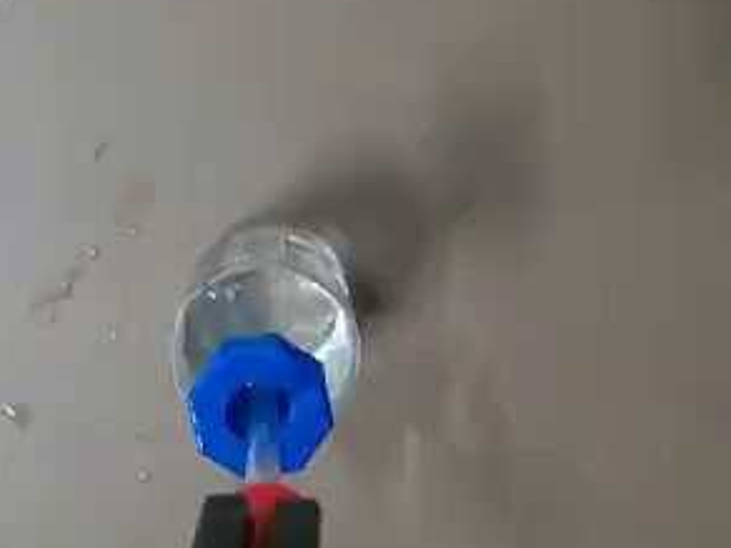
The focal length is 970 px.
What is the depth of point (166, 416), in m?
0.347
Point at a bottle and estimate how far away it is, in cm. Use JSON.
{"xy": [269, 329], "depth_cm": 26.0}
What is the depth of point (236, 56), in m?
0.324
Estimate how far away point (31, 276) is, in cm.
33.5
